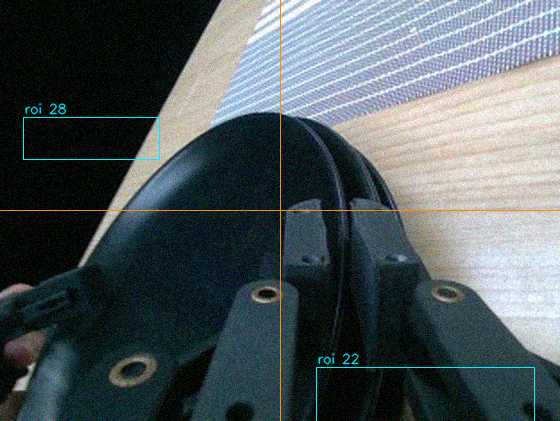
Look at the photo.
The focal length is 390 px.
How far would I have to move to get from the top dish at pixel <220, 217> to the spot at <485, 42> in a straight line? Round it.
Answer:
about 16 cm
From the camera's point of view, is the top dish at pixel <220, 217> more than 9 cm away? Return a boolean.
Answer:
true
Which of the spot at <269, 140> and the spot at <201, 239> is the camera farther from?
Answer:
the spot at <201, 239>
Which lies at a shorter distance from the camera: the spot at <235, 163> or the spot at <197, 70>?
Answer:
the spot at <235, 163>
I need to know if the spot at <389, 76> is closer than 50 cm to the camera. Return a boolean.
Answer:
true
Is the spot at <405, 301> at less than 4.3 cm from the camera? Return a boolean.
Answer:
false
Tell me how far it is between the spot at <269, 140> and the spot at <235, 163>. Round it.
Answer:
about 3 cm
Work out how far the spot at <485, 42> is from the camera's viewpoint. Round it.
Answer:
about 17 cm
